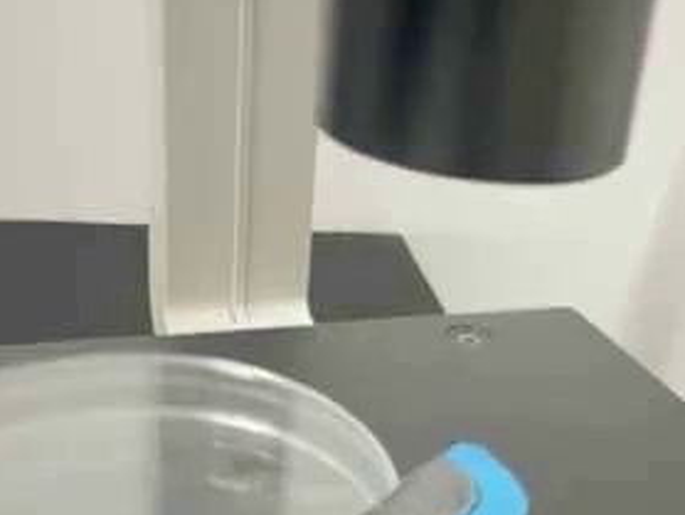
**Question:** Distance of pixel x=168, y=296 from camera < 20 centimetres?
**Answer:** no

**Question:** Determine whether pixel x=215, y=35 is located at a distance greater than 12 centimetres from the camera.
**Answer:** yes

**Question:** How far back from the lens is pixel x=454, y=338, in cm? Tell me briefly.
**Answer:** From where the picture was taken, pixel x=454, y=338 is about 23.6 centimetres away.

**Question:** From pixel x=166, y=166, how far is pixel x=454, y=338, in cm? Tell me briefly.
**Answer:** The Euclidean distance from pixel x=166, y=166 to pixel x=454, y=338 measures 9.5 centimetres.

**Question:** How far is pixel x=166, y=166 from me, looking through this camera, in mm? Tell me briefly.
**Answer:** The depth of pixel x=166, y=166 is 288 millimetres.

